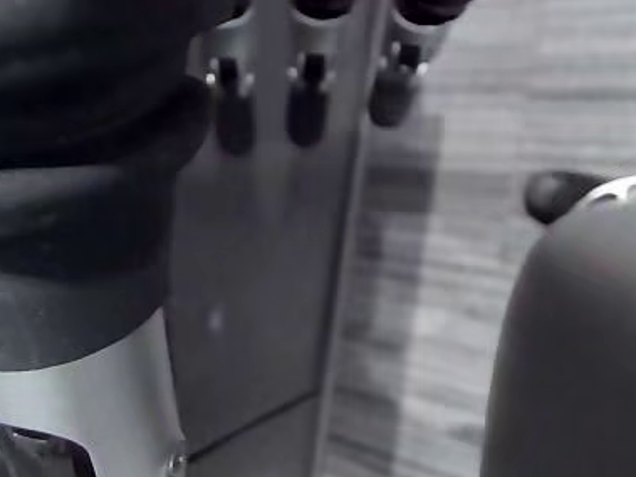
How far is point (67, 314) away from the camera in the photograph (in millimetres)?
68

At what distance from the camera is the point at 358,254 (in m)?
0.703

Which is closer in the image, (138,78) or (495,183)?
(138,78)

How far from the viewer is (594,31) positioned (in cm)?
54.3

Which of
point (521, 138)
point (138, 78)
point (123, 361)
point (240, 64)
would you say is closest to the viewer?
point (138, 78)

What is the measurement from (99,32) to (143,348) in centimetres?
5.2

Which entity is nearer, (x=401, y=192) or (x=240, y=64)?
(x=240, y=64)

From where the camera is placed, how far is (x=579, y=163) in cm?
55.7

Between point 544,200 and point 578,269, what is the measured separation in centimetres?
50.3

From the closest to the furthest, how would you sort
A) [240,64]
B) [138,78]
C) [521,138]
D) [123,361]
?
[138,78]
[123,361]
[240,64]
[521,138]

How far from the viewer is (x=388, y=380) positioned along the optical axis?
68.1 centimetres

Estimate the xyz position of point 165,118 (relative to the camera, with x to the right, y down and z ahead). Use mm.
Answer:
(-20, -16, 64)

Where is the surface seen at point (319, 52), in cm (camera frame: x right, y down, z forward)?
(0.1, -5.7, 15.2)

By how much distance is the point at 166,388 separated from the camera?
0.095 metres

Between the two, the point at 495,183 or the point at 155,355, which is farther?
the point at 495,183

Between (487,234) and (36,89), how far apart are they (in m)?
0.605

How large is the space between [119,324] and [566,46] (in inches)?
24.36

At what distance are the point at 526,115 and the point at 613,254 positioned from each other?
0.534 m

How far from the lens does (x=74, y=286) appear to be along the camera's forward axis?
67mm

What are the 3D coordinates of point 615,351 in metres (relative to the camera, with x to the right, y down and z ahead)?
(0.055, 0.021, 0.096)

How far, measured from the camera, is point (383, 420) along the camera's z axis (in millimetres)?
686

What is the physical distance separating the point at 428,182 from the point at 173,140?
0.605m

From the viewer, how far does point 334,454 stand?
724 millimetres
